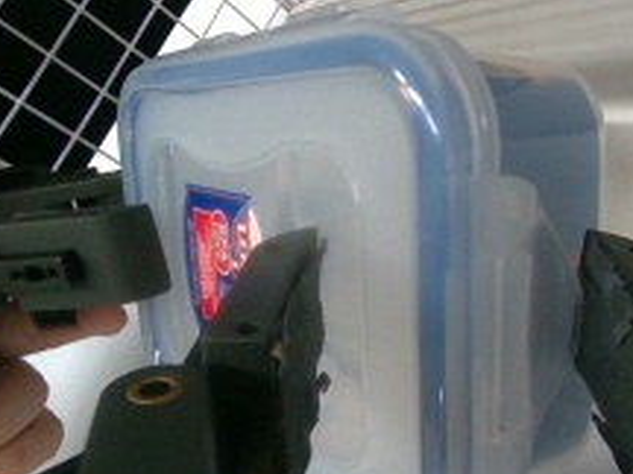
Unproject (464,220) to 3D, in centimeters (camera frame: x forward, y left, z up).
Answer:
(7.4, -1.8, 0.2)

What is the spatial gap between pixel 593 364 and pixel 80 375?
0.311 meters

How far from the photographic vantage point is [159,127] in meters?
0.168

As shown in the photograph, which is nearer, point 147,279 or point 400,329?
point 400,329

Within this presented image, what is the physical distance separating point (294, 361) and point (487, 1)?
0.622ft

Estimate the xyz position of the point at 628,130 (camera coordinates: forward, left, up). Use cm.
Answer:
(15.2, -7.8, 2.7)

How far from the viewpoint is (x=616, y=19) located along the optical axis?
6.82 inches

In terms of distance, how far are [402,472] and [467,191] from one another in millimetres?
41

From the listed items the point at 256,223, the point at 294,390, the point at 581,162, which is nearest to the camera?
the point at 294,390

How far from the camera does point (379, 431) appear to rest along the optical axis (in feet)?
0.295

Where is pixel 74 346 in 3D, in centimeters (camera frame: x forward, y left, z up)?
(37.4, 13.5, -6.2)

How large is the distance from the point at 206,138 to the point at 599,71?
0.108 m

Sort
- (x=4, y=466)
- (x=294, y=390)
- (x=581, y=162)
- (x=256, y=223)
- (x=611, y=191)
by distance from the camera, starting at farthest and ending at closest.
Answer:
(x=4, y=466) > (x=611, y=191) > (x=256, y=223) > (x=581, y=162) > (x=294, y=390)

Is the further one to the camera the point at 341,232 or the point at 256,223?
the point at 256,223

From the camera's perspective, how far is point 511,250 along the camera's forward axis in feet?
0.262

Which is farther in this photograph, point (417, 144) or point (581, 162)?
point (581, 162)

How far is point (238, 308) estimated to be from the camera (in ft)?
0.249

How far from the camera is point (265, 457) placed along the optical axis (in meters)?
0.071

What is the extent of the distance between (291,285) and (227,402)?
17 millimetres

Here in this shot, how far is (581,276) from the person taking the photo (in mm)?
97

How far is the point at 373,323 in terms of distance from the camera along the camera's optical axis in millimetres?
88

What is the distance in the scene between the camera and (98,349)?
351 millimetres

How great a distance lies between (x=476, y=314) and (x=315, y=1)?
0.961 ft
